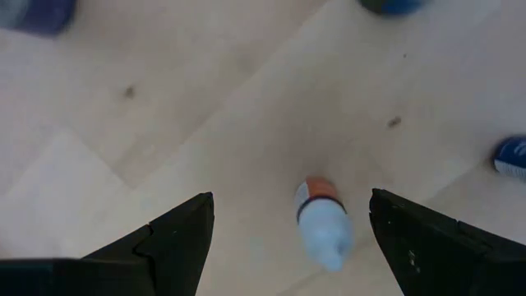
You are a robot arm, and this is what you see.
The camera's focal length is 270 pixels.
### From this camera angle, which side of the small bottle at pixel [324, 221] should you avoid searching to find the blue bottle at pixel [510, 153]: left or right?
Left

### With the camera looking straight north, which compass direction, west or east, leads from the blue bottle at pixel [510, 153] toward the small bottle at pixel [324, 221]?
West

